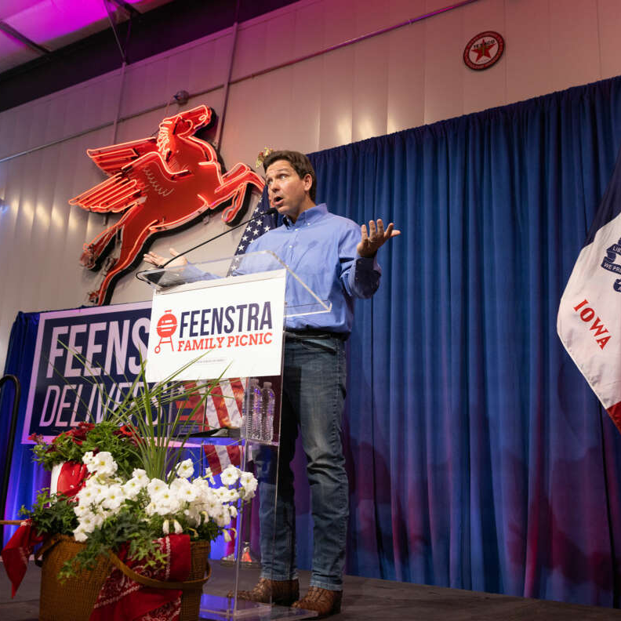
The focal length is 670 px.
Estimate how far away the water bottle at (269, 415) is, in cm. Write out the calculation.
Endpoints: (269, 381), (268, 442)
Real span: about 16.7 cm
Span in pixels = sqrt((269 - 268)^2 + (442 - 381)^2) = 61 px
Depth = focal length * real span / span in pixels = 670 * 16.7 / 61 = 183.4 cm
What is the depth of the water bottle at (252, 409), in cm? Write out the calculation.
Endpoints: (253, 377), (252, 440)
Real span: about 16.6 cm
Span in pixels = sqrt((253 - 252)^2 + (440 - 377)^2) = 63 px
Depth = focal length * real span / span in pixels = 670 * 16.6 / 63 = 176.5 cm
